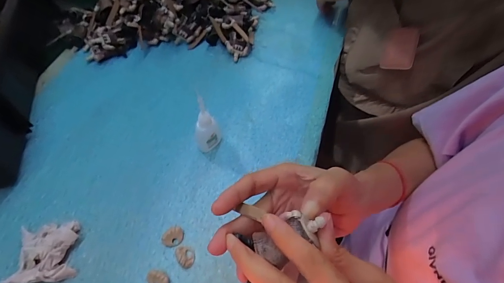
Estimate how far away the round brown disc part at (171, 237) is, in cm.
33.3
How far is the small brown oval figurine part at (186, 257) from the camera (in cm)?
32.3
